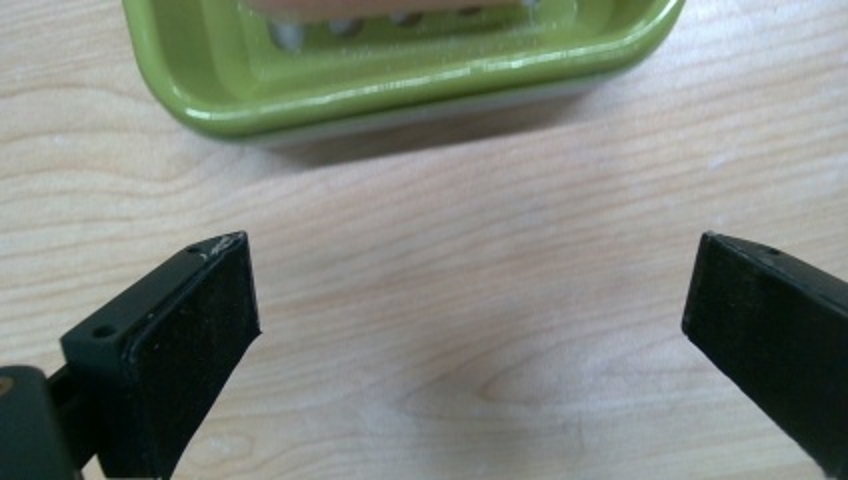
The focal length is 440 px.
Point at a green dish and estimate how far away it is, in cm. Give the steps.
Location: (401, 95)
Opposite edges: (141, 69), (619, 69)
Span in pixels = 619 - 141 = 478 px
True span: about 11.6 cm
Distance = focal length * true span / span in pixels = 440 * 11.6 / 478 = 10.7 cm
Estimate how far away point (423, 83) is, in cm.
10.5
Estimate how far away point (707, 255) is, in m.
0.078
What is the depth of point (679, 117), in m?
0.133
